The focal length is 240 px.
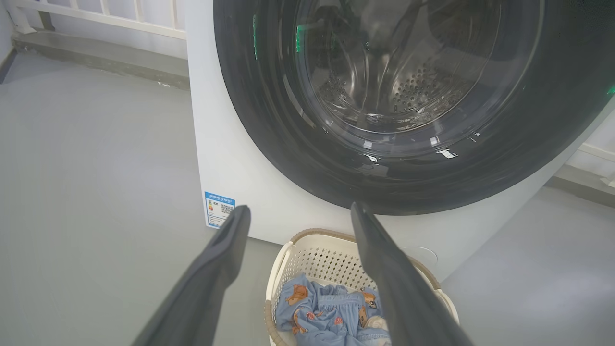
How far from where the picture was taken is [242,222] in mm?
90

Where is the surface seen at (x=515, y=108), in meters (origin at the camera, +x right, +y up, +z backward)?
(0.278, 0.105, -0.303)

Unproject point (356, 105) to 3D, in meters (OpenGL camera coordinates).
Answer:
(0.081, 0.134, -0.388)

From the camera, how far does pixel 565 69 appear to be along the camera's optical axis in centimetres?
25.9

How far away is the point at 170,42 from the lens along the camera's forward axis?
4.123 ft

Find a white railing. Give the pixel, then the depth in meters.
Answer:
[96,15], 1.132 meters

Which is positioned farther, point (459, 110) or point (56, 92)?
point (56, 92)

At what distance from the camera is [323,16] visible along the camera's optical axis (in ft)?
1.012

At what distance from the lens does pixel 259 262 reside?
1.799 feet

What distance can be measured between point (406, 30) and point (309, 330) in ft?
1.595

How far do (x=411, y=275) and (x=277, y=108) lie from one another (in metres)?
0.320

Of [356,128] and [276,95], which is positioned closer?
[276,95]

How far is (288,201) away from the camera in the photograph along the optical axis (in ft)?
1.570

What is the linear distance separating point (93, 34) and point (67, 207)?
4.326ft

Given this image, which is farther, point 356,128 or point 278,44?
point 356,128

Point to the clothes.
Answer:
(327, 307)

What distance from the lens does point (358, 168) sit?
388mm

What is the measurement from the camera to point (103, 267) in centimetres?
46.9

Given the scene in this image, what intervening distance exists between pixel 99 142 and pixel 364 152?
2.911 ft

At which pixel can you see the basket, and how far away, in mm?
(313, 235), 477 mm
